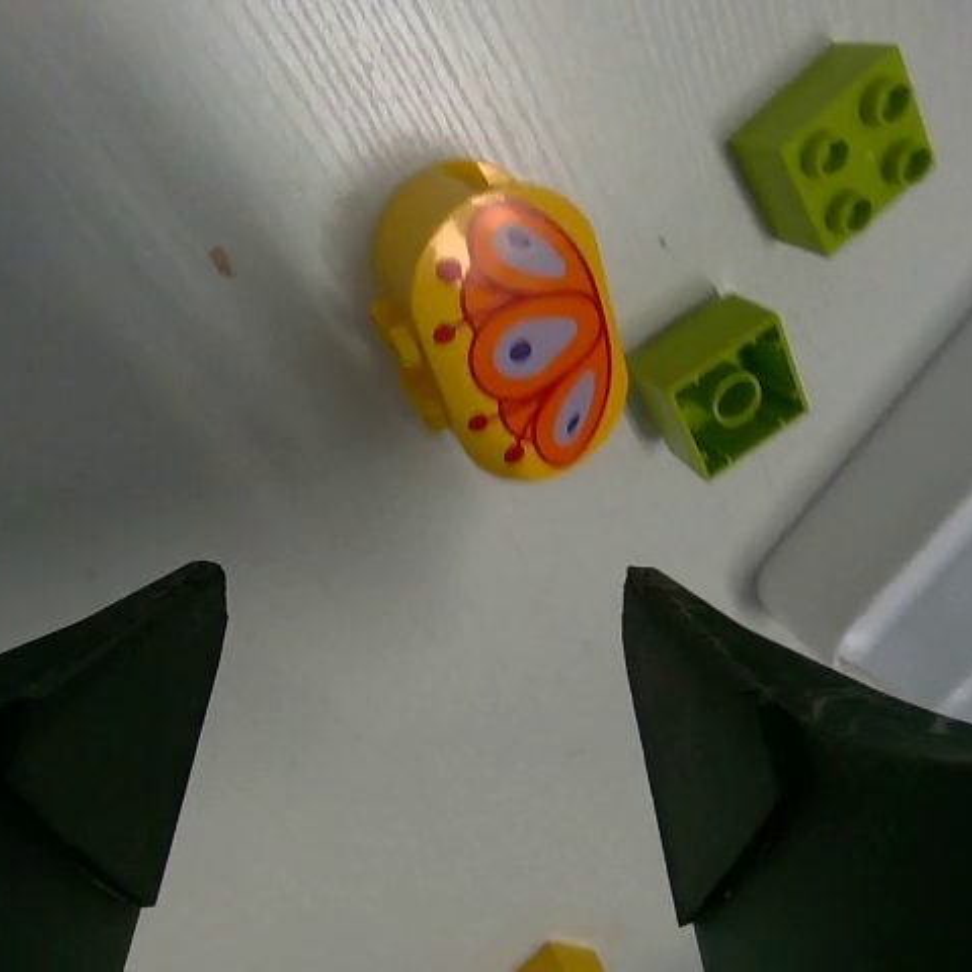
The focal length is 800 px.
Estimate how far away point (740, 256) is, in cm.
19.8
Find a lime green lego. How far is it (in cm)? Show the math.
Position in the image: (825, 156)
Edges: (788, 85), (888, 203)
Size in the image = √((888 − 788)² + (203 − 85)²) = 155 px
True size ≈ 3.5 cm
Distance from the camera = focal length × true size ÷ size in the image = 800 × 3.5 ÷ 155 = 18.1 cm
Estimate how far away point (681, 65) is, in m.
0.170
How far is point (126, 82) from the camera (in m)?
0.141
